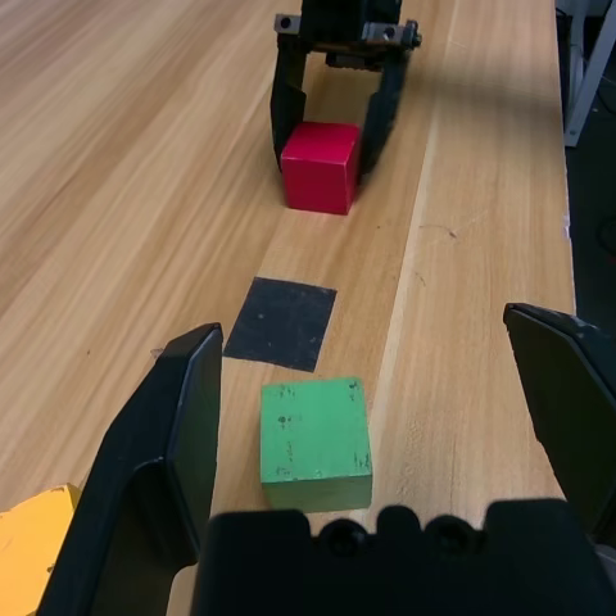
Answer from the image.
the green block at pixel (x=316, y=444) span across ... 0.04 m.
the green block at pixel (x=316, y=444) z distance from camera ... 0.19 m.
